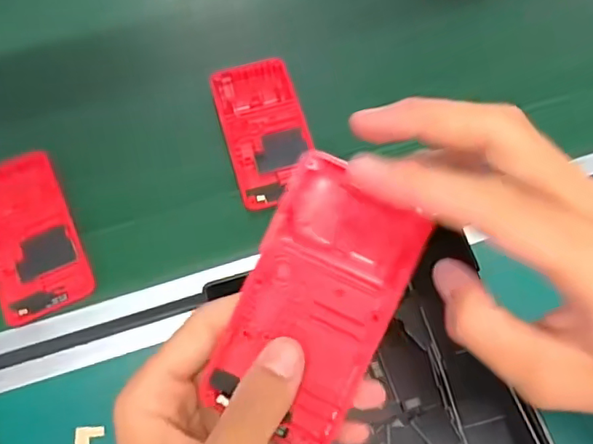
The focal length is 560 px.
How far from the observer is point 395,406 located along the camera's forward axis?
0.334 meters

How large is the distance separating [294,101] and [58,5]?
73.9cm

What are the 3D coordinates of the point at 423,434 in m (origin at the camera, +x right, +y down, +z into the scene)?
(0.075, 0.126, 0.332)

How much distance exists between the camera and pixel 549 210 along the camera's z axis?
0.193m

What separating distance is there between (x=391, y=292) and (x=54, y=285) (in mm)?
251

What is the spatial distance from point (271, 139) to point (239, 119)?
3.1 cm

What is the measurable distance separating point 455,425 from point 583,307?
16.6cm

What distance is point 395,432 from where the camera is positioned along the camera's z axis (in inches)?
12.97

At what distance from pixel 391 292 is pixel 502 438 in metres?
0.154

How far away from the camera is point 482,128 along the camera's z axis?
0.210m

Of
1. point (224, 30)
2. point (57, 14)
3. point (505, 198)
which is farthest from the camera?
point (224, 30)

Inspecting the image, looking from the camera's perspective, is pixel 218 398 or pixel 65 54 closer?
pixel 218 398

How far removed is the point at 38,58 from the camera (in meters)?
0.984

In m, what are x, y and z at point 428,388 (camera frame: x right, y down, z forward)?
(0.080, 0.101, 0.340)

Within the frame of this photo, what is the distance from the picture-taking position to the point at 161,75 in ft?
3.700

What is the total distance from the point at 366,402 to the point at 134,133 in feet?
3.209

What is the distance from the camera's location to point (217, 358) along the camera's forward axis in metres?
0.240

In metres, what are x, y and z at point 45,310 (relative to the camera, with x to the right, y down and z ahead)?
(-0.172, 0.061, 0.376)

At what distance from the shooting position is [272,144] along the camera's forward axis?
42.0 cm

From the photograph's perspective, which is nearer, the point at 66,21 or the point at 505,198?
the point at 505,198

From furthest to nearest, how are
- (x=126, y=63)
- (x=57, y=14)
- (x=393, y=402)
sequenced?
1. (x=126, y=63)
2. (x=57, y=14)
3. (x=393, y=402)

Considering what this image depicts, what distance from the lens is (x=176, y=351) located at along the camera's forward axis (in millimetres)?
244

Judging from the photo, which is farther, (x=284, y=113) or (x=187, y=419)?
(x=284, y=113)
